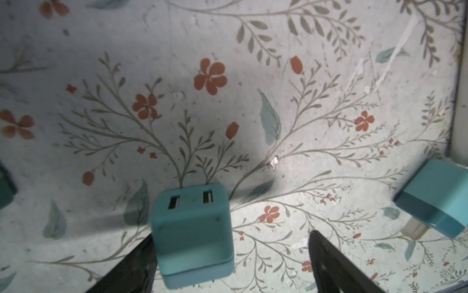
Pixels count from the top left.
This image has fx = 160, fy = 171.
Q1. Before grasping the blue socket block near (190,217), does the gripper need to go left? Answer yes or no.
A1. Yes

